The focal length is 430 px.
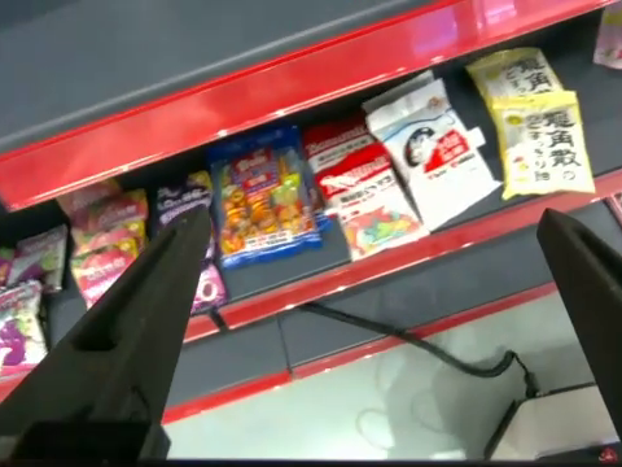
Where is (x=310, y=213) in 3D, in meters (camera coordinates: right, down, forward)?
(0.000, -0.031, 0.676)

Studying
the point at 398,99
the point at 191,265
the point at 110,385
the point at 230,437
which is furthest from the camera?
the point at 230,437

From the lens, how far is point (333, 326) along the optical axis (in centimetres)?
103.0

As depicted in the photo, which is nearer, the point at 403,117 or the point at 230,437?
the point at 403,117

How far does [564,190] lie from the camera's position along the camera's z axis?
0.61m

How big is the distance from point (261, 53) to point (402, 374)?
3.065 ft

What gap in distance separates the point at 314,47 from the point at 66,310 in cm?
67.8

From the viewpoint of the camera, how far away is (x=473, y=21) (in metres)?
0.29

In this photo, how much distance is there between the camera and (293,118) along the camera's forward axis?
761 mm

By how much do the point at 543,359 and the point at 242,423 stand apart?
76.9 centimetres

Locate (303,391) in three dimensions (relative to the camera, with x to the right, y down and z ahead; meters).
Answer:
(-0.018, 0.405, 1.083)

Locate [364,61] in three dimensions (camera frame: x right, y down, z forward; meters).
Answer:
(0.039, -0.123, 0.303)

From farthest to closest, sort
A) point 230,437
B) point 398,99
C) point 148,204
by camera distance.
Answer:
point 230,437, point 148,204, point 398,99

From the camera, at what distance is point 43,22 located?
0.38 metres

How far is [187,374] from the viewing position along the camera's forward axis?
1.06 meters

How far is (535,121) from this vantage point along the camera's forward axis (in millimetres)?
662

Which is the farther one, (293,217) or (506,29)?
(293,217)

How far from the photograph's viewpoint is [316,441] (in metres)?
1.04

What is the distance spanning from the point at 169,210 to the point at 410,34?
1.860 feet

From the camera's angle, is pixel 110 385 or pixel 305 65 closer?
pixel 110 385

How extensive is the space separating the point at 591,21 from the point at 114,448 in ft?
3.02

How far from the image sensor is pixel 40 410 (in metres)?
0.07

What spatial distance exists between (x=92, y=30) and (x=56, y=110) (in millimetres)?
85
